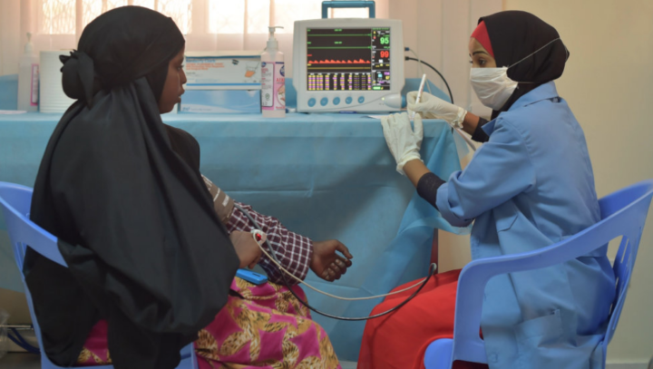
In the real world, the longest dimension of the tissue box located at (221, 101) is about 0.23 meters.
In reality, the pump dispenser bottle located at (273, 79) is 0.06 meters wide.
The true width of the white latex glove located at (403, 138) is 0.09 meters.
